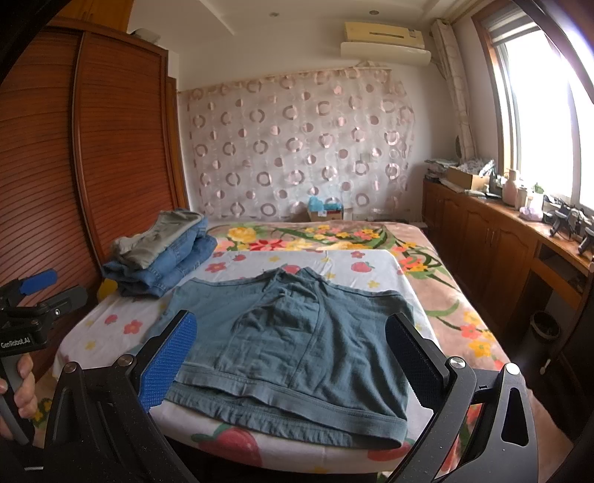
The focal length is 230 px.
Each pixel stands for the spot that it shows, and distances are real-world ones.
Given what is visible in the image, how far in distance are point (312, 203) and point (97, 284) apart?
1.864 metres

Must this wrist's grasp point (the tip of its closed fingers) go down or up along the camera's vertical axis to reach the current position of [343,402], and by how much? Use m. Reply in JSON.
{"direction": "down", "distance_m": 0.135}

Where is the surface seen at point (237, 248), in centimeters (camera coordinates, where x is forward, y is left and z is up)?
(131.7, 31.9, -1.4)

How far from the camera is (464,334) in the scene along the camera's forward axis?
52.2 cm

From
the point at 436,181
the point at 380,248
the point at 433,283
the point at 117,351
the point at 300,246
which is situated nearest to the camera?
the point at 117,351

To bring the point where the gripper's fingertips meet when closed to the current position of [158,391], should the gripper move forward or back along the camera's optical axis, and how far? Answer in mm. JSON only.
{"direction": "back", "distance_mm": 67}

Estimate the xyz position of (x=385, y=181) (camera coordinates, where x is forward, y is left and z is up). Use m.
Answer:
(1.978, -0.892, 0.614)

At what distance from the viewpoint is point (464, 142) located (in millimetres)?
1411

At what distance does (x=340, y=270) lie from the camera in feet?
1.581

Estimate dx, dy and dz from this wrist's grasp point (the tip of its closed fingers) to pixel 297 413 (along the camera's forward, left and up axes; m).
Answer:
(0.065, -0.006, -0.140)

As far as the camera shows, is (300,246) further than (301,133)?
No

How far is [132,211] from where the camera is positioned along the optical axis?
3.178ft

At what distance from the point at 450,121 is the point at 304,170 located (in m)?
1.637

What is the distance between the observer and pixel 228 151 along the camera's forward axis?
207.7 cm

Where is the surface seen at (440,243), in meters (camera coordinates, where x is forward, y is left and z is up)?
(1.679, -1.296, 0.025)

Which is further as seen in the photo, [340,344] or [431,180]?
[431,180]

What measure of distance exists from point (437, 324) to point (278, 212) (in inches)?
74.24

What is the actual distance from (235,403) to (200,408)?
0.139 feet

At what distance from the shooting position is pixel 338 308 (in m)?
0.356

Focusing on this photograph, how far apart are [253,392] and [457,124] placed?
233.7 centimetres

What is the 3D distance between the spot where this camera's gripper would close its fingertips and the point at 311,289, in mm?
291

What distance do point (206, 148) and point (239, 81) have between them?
776 mm

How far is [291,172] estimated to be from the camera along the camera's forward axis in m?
2.114

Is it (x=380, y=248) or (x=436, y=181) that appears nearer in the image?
(x=380, y=248)

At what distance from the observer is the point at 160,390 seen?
0.064 m

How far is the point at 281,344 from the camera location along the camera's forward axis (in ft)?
0.974

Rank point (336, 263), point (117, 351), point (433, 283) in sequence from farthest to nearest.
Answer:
point (433, 283)
point (336, 263)
point (117, 351)
